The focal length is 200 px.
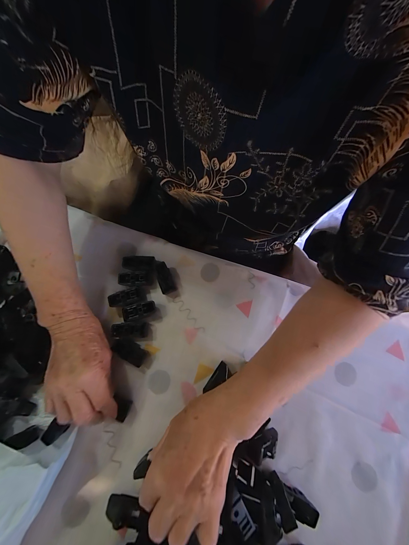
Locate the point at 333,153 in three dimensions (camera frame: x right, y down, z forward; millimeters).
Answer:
(115, -106, 180)

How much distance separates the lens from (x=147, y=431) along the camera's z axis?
28.1 cm

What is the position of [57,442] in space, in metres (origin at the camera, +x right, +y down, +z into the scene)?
(-0.196, 0.227, 0.269)

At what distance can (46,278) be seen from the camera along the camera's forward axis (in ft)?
0.810

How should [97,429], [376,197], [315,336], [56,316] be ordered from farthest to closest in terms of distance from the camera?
[97,429]
[56,316]
[315,336]
[376,197]

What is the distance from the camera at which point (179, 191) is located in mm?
325

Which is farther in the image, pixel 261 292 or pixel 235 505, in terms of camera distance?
pixel 261 292

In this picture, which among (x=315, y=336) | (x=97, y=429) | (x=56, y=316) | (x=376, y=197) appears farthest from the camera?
(x=97, y=429)

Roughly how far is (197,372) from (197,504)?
131 mm

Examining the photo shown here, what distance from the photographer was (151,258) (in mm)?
327

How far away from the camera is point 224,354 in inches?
11.90

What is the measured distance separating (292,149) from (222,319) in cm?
23.5

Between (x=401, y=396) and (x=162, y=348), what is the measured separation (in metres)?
0.354

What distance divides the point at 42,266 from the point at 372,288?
0.368 m

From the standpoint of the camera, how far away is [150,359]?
0.992 ft

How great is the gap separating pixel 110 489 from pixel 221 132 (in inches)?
17.60

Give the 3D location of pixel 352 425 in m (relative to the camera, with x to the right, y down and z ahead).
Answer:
(0.203, 0.210, 0.276)

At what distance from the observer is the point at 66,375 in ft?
0.768

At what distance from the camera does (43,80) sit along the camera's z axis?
0.182 m

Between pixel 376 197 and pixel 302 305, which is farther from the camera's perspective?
pixel 302 305

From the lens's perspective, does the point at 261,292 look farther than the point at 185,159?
Yes

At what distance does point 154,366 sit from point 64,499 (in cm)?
18.7

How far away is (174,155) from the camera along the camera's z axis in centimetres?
26.1
